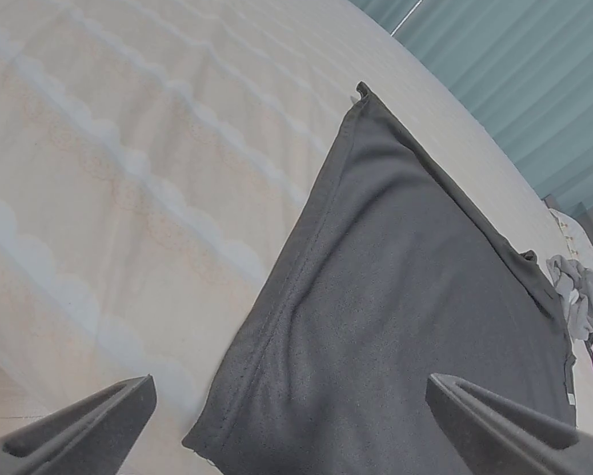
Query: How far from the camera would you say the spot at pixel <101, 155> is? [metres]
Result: 0.147
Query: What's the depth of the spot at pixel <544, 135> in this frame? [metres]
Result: 1.302
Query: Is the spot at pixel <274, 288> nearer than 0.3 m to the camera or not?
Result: Yes
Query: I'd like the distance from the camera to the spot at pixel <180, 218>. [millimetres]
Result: 160
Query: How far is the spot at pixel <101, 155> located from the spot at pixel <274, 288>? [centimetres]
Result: 12.6
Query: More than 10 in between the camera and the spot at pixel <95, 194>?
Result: No
